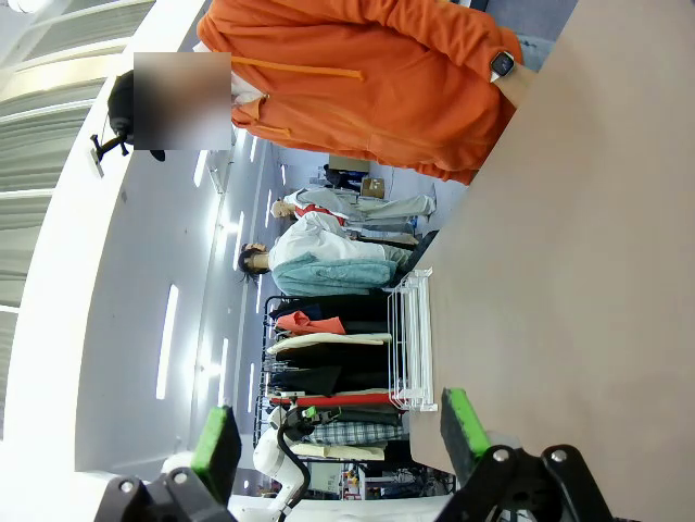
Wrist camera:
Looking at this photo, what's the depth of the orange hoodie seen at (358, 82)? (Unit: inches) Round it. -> 26 inches
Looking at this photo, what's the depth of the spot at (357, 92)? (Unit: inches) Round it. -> 27 inches
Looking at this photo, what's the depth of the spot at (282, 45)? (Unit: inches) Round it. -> 25 inches
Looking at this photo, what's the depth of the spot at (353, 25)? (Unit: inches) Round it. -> 25 inches
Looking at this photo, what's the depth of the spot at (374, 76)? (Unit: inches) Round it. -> 26 inches
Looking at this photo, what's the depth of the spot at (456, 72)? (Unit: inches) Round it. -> 26 inches
